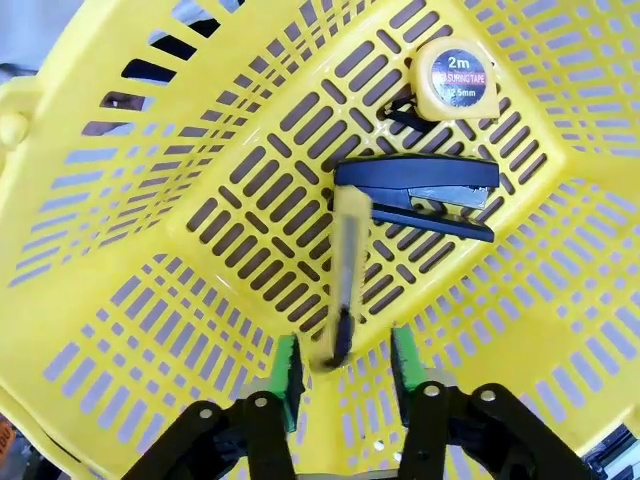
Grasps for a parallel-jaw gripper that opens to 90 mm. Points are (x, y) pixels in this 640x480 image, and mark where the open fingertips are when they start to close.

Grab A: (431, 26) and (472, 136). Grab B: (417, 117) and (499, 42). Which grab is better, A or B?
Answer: A

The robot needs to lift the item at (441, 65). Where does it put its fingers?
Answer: [[427, 31], [457, 131]]

